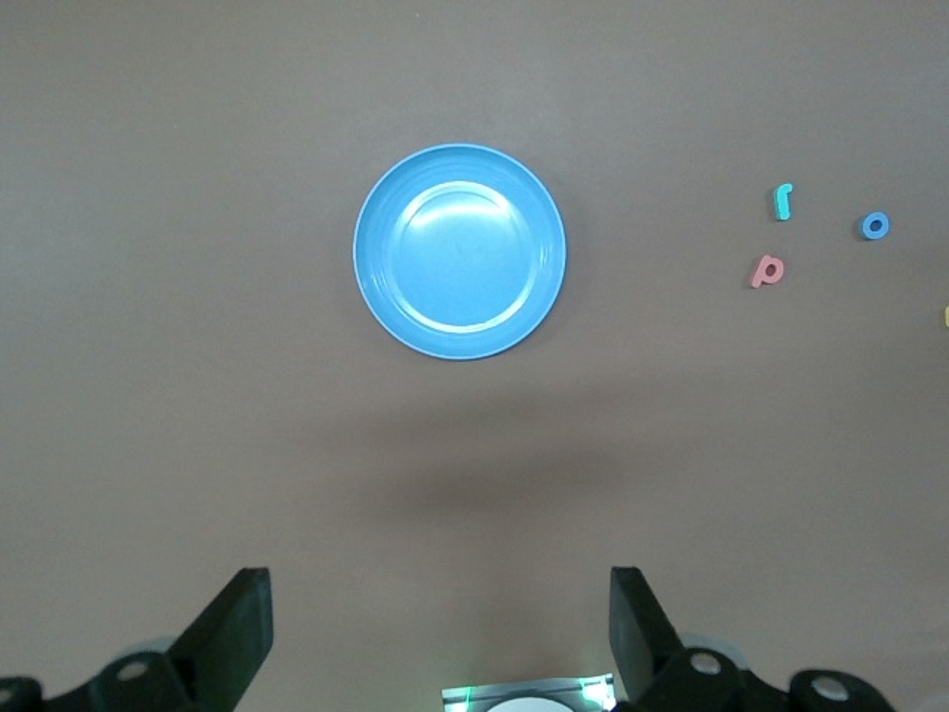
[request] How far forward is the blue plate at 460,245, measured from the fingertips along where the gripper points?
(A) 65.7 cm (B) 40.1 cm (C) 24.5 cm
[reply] (B) 40.1 cm
